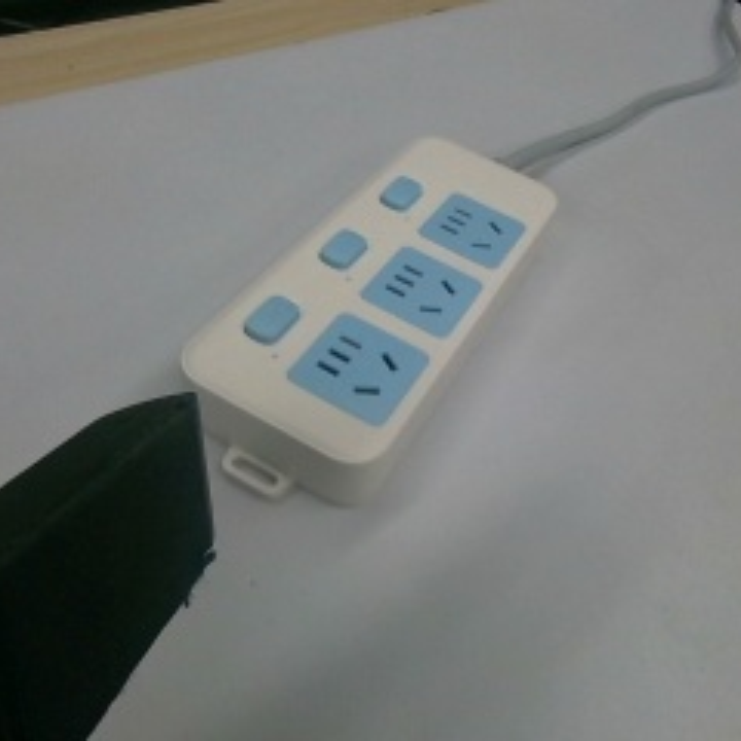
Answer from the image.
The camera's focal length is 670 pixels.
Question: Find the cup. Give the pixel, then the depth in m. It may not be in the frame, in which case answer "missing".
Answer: missing

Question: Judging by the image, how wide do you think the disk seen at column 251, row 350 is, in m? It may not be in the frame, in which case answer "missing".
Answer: missing

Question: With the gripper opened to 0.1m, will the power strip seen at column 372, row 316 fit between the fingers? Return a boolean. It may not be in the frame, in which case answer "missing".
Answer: true

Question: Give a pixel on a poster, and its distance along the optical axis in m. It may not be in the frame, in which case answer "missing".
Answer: missing

